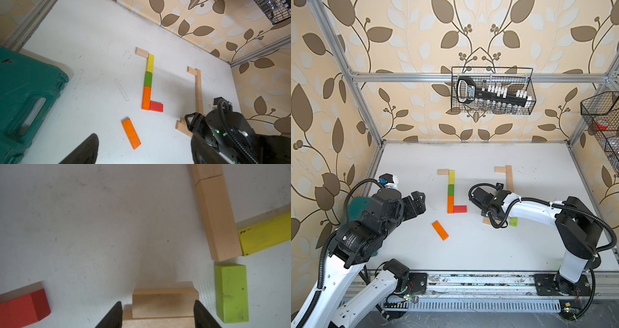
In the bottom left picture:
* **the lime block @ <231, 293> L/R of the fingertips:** right
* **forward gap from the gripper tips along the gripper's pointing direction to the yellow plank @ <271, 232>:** 5.6 cm
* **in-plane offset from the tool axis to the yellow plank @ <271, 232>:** right: 13.4 cm, up: 4.6 cm
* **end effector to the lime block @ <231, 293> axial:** 2.6 cm
